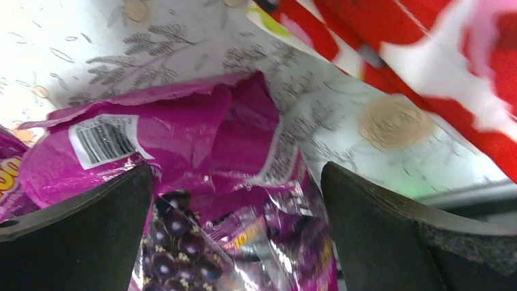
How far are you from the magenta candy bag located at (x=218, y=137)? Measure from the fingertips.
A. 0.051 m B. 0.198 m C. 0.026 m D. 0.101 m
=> C
